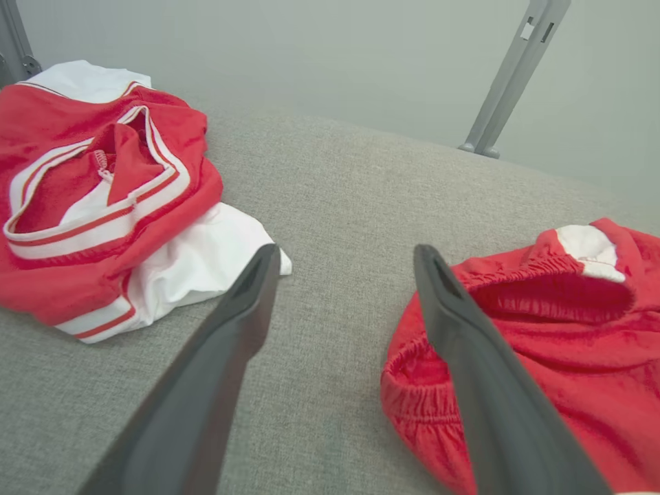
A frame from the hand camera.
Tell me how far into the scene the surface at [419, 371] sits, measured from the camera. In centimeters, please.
15.9cm
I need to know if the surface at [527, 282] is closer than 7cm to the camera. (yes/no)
no
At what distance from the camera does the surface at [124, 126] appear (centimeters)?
24.2cm
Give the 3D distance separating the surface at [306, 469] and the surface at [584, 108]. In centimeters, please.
84.2cm
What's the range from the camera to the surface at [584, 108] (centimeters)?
66.2cm
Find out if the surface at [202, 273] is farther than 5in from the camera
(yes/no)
yes
